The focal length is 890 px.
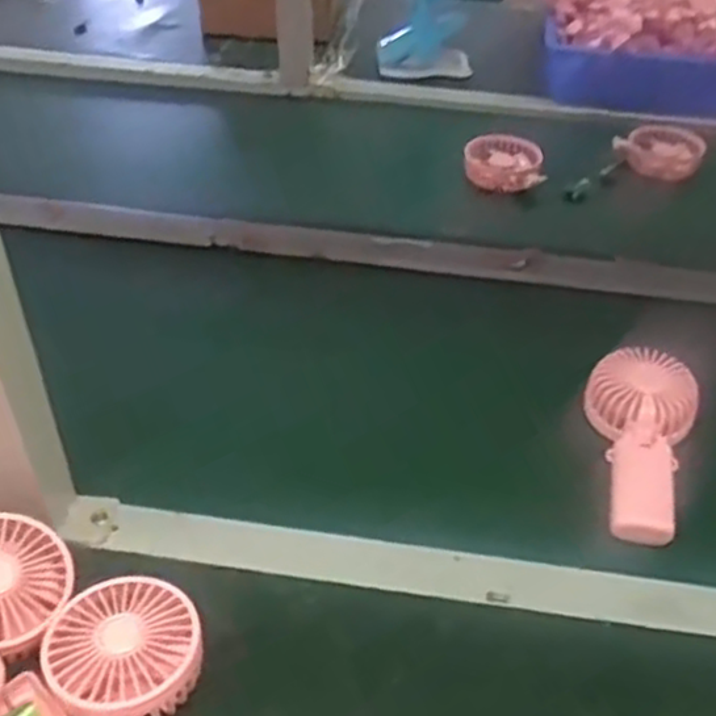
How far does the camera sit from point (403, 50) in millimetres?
1288

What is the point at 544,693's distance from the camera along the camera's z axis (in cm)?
52.8

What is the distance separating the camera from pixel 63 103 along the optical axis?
1.313 m

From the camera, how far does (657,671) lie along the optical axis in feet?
1.771

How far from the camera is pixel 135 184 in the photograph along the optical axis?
130.6 cm

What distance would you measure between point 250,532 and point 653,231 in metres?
0.733

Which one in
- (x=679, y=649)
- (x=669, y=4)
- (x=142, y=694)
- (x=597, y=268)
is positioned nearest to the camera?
(x=142, y=694)

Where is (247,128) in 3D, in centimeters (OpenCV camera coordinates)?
(-15.3, -32.0, 124.9)

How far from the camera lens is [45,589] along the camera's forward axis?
0.569 m

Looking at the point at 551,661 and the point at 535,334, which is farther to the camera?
the point at 535,334

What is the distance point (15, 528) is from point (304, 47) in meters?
0.835

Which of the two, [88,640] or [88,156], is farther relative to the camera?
[88,156]

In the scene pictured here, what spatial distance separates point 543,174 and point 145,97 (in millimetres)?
614

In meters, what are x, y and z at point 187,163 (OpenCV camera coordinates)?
(-0.245, -0.279, 1.290)

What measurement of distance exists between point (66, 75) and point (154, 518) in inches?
34.74

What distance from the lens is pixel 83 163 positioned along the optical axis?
132.3 centimetres

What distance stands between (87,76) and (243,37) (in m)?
0.242

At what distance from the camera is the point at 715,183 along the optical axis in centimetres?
142.9

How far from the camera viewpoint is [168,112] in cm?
128.8

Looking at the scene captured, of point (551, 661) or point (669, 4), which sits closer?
point (551, 661)

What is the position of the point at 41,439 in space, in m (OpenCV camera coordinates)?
(-0.207, 0.053, 0.587)

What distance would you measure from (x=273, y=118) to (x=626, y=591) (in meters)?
0.855

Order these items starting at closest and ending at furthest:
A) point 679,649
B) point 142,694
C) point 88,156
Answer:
point 142,694 → point 679,649 → point 88,156
